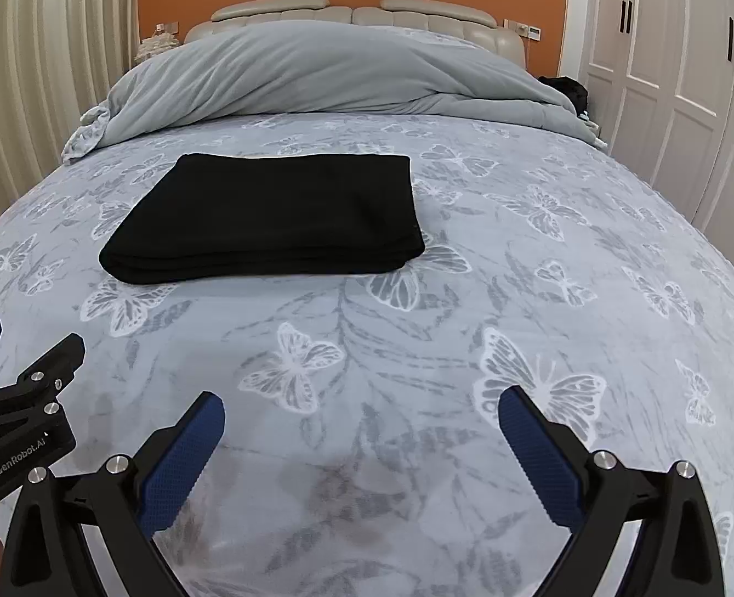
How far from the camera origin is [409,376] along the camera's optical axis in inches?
8.86

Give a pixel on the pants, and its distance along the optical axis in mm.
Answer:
(274, 216), 294 mm

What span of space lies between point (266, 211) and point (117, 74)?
2.205 metres

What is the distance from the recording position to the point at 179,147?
0.613m

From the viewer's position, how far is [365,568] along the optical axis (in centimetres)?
13.2

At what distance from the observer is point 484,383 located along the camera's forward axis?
22.1cm

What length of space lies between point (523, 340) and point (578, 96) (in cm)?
202.6

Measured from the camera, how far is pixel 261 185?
33.6 cm

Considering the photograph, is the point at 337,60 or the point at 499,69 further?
the point at 499,69

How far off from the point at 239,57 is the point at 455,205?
0.690m

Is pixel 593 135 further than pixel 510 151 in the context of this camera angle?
Yes

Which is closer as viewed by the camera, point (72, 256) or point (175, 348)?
point (175, 348)

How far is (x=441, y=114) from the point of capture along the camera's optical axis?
32.93 inches

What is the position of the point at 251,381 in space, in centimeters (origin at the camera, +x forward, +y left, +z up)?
(21.5, 7.8, -5.6)

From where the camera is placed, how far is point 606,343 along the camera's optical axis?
9.74 inches

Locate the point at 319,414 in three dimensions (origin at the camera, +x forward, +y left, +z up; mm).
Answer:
(201, 30, -72)

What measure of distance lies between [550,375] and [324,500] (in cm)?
18.3

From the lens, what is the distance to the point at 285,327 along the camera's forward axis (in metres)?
0.252
